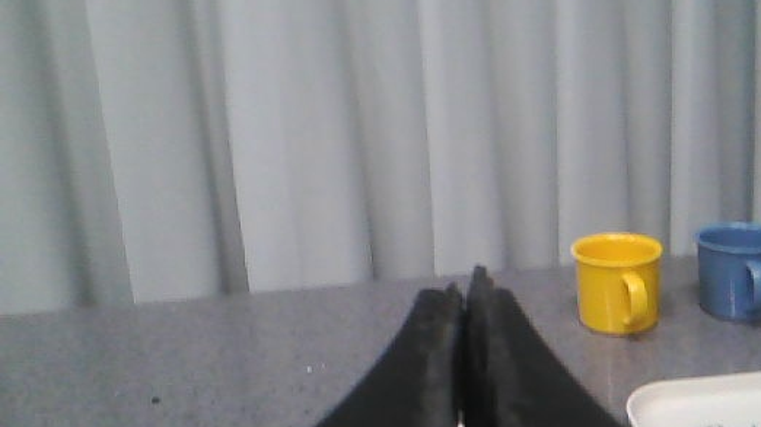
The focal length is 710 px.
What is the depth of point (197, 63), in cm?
72.0
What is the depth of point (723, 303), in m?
0.612
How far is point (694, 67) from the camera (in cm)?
72.3
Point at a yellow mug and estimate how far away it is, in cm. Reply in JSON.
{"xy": [617, 264], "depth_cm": 57.9}
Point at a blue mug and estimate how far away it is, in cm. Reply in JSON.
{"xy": [739, 254], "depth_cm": 58.9}
